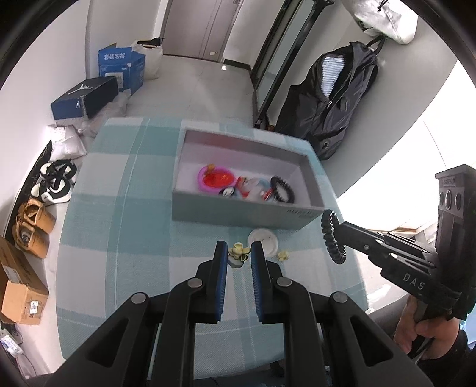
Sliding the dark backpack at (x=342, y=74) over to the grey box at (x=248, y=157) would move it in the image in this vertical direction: down.
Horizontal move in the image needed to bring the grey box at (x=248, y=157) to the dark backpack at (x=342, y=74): right.
